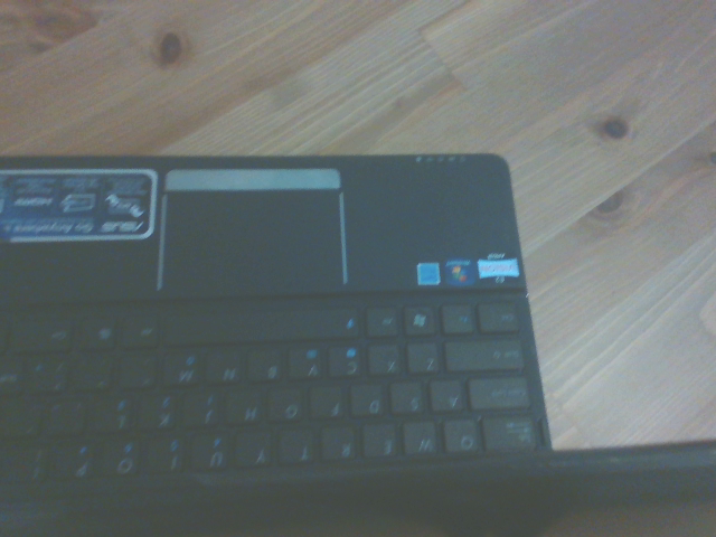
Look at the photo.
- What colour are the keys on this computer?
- The keys are black.
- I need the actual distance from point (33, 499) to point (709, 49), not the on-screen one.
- 16.9 inches
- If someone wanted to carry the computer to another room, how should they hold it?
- Close the lid gently and carry it level with both hands under the base.
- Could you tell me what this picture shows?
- It shows an open dark ASUS laptop, seen upside down, resting on a wooden surface with visible knots.
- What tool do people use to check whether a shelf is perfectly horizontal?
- A spirit level
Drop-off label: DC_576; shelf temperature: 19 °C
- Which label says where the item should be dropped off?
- DC_576
